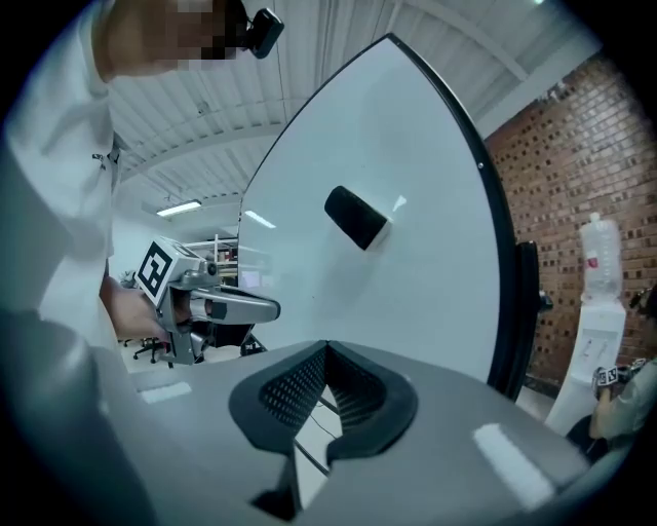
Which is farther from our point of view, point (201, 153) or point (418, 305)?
point (201, 153)

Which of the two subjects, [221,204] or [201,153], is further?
[221,204]

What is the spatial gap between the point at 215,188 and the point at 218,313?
4.131 metres

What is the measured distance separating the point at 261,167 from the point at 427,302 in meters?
0.989

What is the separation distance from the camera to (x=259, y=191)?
2.412 ft

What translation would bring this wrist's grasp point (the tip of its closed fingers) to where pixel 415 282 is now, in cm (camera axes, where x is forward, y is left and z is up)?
(8.0, -11.6, 2.9)

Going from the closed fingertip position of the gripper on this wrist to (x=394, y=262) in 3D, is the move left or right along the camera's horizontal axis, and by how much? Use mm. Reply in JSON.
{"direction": "right", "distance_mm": 96}

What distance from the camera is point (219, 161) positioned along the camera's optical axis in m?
2.078

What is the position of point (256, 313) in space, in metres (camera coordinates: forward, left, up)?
(0.170, 0.089, -0.060)

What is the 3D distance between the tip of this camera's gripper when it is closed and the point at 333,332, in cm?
19.9

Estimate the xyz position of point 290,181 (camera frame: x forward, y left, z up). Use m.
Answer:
(0.459, 0.133, 0.266)

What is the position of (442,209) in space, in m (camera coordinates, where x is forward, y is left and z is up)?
(0.162, -0.138, 0.067)

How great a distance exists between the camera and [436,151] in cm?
16.0

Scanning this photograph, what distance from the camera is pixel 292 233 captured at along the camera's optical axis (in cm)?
42.1

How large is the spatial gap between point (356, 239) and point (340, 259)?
0.071m

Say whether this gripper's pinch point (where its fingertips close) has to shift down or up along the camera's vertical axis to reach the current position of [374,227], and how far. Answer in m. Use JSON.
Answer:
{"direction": "up", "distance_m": 0.102}

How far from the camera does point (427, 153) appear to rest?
16.9 centimetres

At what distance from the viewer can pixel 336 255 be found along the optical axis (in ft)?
0.953

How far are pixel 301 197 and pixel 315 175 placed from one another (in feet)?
0.240

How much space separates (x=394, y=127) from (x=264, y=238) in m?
0.566

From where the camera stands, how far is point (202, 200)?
124.68 inches

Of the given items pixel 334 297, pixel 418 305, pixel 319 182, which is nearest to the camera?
pixel 418 305

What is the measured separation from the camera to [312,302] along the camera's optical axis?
337 mm

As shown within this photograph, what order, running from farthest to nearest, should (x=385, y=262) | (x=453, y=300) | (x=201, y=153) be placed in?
(x=201, y=153), (x=385, y=262), (x=453, y=300)

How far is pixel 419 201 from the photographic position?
18.3cm

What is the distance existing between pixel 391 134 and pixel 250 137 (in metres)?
2.528
